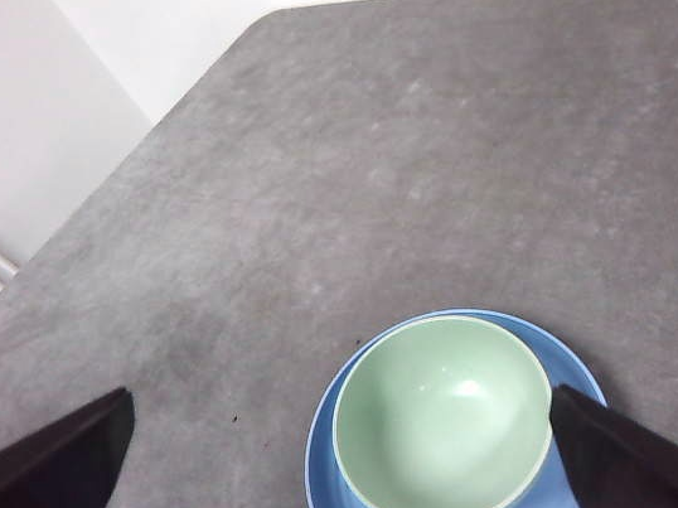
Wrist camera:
Of the surface at (256,410) and the surface at (566,344), which has the smaller depth?
=> the surface at (566,344)
Tell me the distance from the viewpoint to the bowl near (442,419).
=> approximately 39.3 cm
